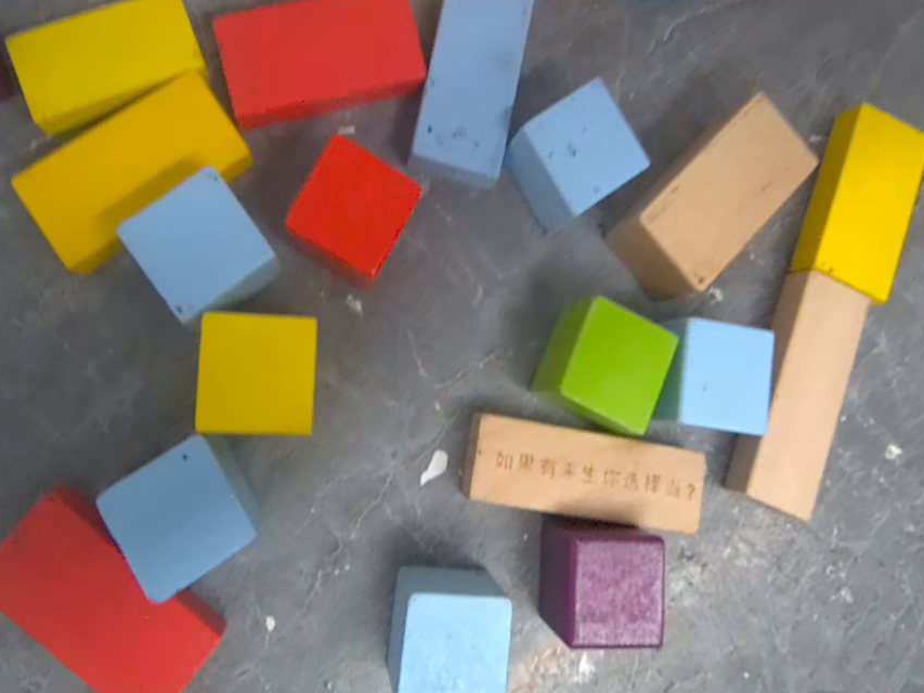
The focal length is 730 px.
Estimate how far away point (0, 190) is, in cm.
21.4
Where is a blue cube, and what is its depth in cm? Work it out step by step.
Pixel: (452, 648)
Edges: (388, 640), (511, 646)
Apparent size = √((511 - 388)² + (646 - 640)²) = 123 px
Physical size ≈ 3.3 cm
Depth = focal length · physical size / apparent size = 730 · 3.3 / 123 = 19.6 cm
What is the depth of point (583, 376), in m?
0.210
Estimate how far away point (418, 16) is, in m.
0.243
